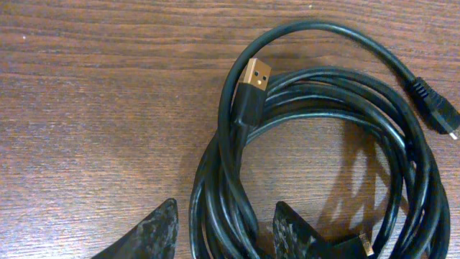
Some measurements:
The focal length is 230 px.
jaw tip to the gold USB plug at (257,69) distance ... 0.065 m.
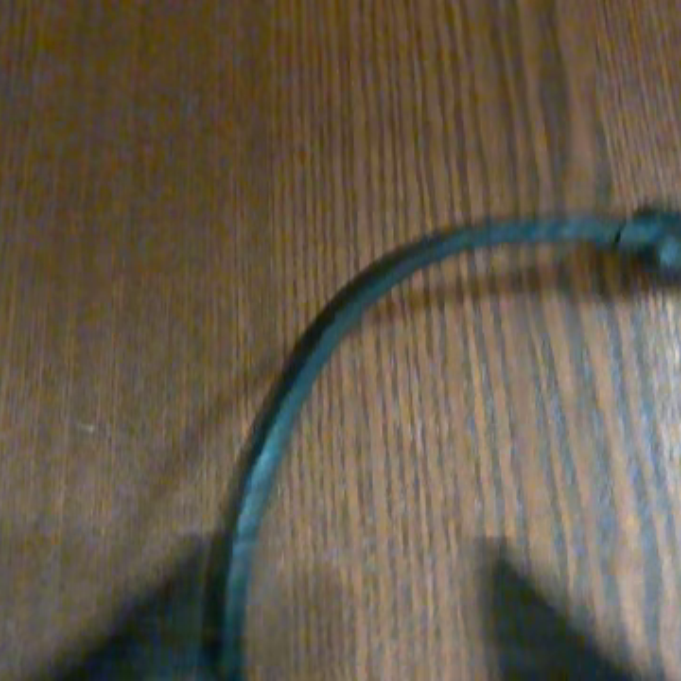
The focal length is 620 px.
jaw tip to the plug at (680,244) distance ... 0.103 m.
